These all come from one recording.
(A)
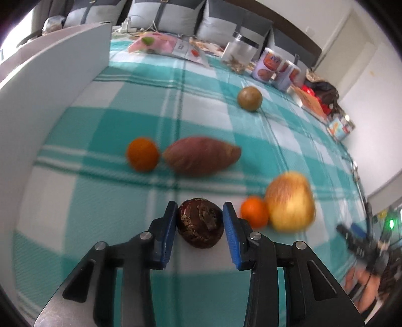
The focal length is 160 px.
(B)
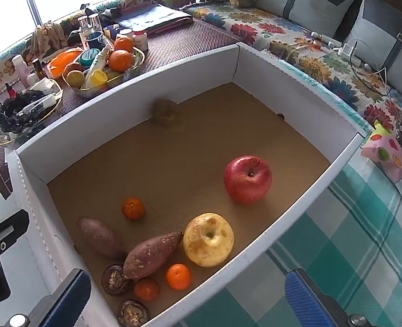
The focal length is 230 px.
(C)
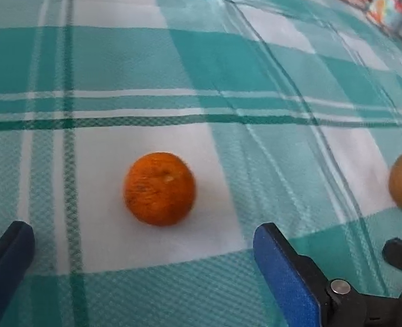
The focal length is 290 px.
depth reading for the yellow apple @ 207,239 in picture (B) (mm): 259
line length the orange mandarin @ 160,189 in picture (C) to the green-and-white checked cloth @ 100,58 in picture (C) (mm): 112
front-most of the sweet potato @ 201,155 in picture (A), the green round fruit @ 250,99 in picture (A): sweet potato
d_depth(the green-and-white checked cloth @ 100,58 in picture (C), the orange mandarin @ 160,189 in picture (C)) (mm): 60
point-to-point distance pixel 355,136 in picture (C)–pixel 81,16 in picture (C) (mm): 248
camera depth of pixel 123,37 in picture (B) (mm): 620
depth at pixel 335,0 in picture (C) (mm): 494
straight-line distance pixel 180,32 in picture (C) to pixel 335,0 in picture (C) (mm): 466
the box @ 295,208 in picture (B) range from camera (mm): 233
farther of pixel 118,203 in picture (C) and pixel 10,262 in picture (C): pixel 118,203 in picture (C)
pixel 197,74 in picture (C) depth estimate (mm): 198
